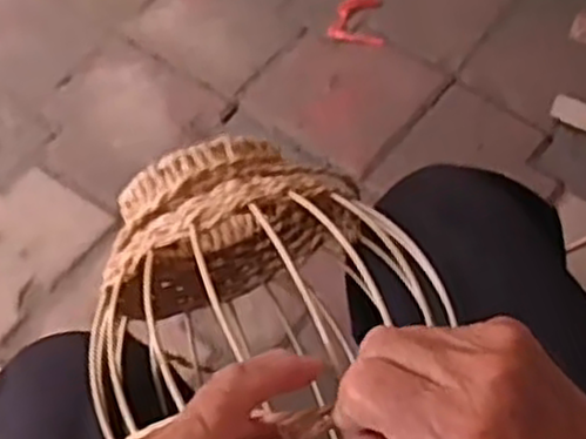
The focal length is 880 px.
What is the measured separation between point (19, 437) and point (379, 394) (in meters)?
0.258

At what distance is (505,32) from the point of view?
1.190 metres

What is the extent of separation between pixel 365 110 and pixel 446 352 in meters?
0.849

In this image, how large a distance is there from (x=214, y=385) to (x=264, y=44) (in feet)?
3.092

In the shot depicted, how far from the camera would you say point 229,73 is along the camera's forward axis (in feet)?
3.920

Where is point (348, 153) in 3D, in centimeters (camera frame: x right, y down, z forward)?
(7.5, -8.3, 111.4)

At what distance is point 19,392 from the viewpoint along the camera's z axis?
1.616 feet

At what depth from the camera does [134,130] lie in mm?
1163

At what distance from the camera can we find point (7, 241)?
1.105 m

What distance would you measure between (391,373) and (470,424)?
0.110 ft

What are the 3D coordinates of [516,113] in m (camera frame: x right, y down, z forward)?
(0.296, -0.140, 1.123)

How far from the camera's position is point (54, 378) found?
1.590 ft

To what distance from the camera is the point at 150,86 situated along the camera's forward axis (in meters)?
1.198

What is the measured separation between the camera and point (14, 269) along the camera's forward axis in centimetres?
108.0

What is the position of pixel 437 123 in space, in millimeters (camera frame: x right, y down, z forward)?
(189, -122, 1112)

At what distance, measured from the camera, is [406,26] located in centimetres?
121.0
